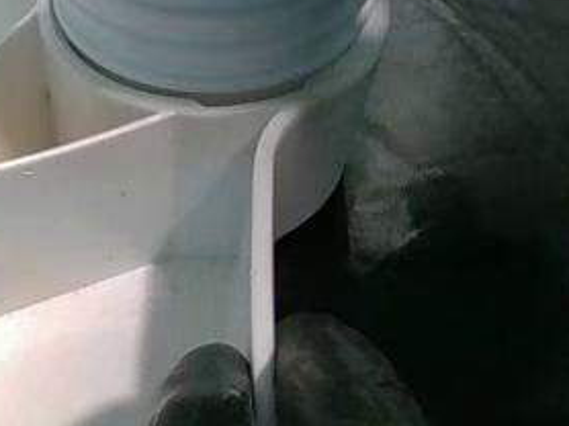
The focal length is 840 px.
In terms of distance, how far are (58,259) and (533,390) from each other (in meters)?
0.077

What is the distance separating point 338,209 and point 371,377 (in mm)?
73

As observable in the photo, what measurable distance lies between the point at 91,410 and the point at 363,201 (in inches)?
2.37

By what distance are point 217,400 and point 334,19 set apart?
0.218ft

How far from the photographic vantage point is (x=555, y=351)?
0.457ft

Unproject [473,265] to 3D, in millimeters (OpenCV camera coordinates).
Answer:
(32, 9, 149)

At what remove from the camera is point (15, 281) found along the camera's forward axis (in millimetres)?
131

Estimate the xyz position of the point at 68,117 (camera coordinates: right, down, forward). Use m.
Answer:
(-0.035, -0.016, 0.135)

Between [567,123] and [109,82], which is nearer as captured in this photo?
[109,82]

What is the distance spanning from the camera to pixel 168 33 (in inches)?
4.22

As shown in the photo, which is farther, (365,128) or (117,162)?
(365,128)

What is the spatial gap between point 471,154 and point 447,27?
35 mm

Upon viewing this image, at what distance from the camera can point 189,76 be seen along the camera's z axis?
0.117 m

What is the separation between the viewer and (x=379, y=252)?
146 millimetres

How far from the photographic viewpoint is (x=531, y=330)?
5.59 inches

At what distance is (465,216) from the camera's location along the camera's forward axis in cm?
15.5

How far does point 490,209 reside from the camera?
157 millimetres

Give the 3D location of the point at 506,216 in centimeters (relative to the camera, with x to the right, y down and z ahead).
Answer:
(3.9, 0.1, 15.7)

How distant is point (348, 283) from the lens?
0.140m

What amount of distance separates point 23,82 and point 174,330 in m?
0.051
